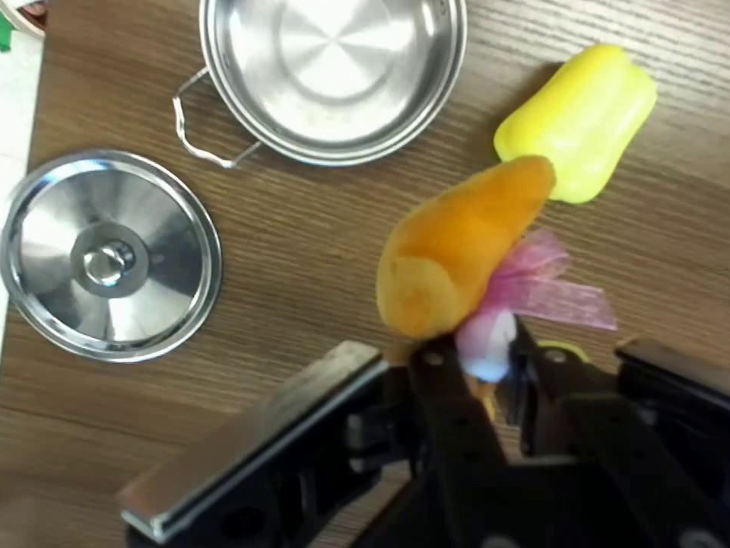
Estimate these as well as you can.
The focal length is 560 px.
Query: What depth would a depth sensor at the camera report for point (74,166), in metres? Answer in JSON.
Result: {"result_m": 0.250}
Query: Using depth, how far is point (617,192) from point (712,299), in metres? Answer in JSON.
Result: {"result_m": 0.079}
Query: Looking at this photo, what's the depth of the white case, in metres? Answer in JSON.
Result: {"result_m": null}
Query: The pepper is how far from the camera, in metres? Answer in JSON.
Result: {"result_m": 0.218}
